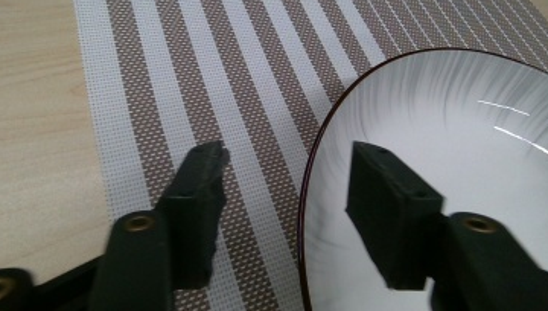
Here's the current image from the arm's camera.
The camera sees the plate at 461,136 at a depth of 6.5 inches.
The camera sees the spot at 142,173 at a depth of 4.9 inches.
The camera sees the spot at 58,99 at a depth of 5.1 inches.
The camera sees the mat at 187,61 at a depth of 6.0 inches.
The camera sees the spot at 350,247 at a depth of 4.4 inches.
